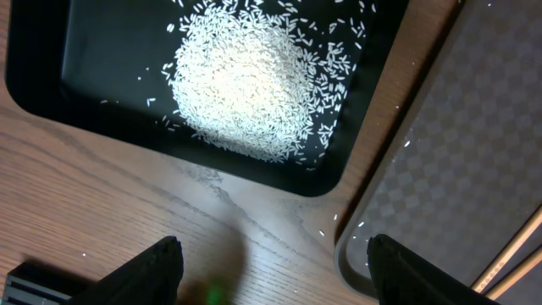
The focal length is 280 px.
Prompt: Please say whether the black tray seen at 102,24 lies to the right of the robot's hand. Reply YES or NO.
Response: NO

Prompt: Please say whether the brown serving tray seen at 452,197 lies to the right of the robot's hand. Reply YES or NO.
Response: YES

Prompt: From the wrist camera's point of view, how high or low is the black tray seen at 102,24 relative to the gripper's aim?
Response: 6.9 cm up

Prompt: How far forward of the tool tip is the brown serving tray seen at 452,197, along the tool axis?
Response: roughly 14.6 cm

Prompt: how far in front of the tool tip is the black tray seen at 102,24, along the approach
Response: roughly 18.8 cm

